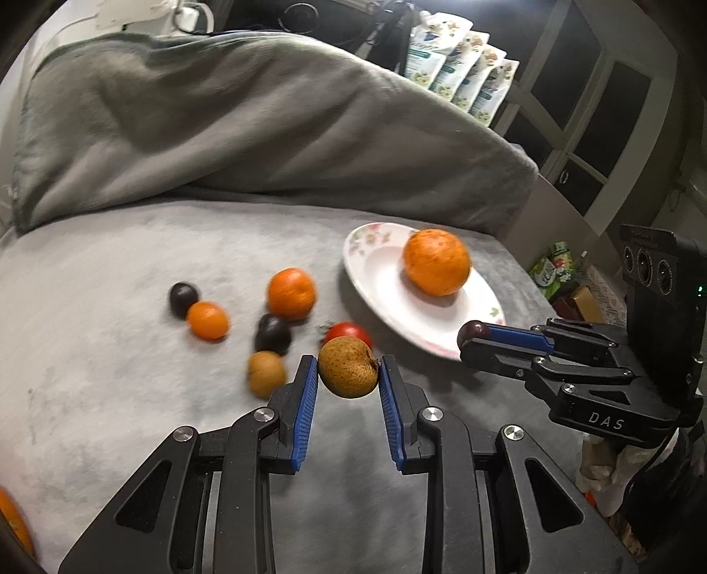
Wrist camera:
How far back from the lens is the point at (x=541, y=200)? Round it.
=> about 0.50 m
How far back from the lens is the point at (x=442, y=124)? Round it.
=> about 0.30 m
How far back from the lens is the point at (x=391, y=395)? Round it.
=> about 0.09 m
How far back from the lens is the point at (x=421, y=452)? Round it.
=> about 0.07 m
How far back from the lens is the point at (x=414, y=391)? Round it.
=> about 0.10 m
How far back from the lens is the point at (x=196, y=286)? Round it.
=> about 0.18 m
